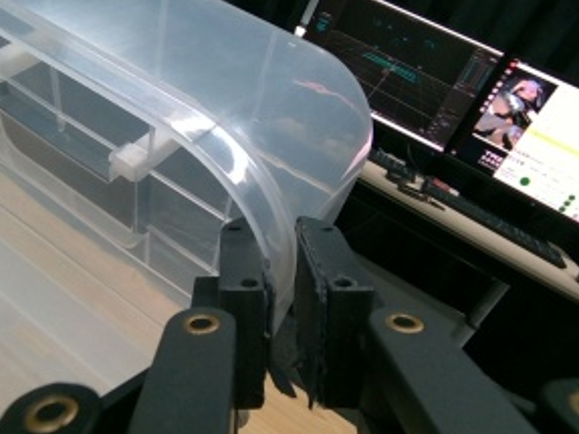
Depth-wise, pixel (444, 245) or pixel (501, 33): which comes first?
Pixel (444, 245)
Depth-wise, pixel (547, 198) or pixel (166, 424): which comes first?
Pixel (166, 424)
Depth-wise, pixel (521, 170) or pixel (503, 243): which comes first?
Pixel (503, 243)
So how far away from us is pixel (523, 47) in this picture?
Approx. 5 feet
